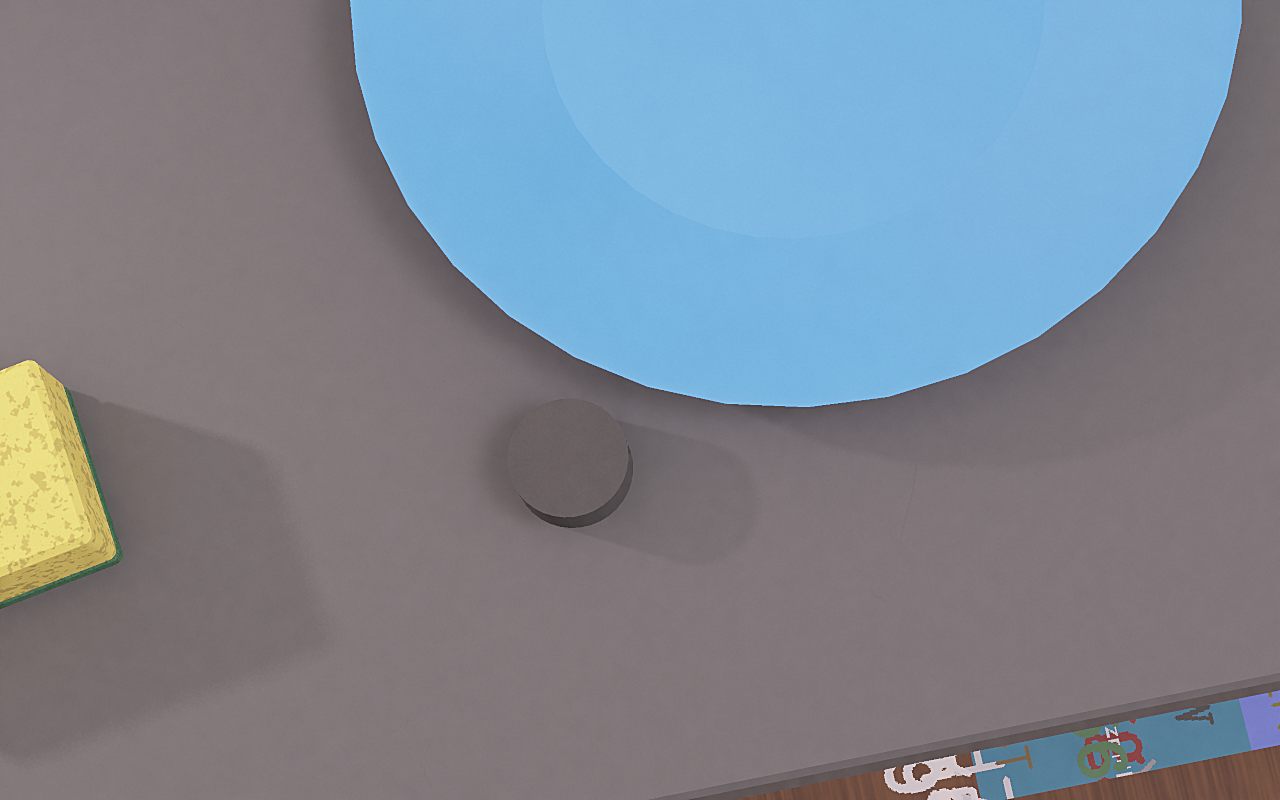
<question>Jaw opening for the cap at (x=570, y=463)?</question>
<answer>34 mm</answer>
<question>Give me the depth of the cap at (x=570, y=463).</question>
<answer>713 mm</answer>
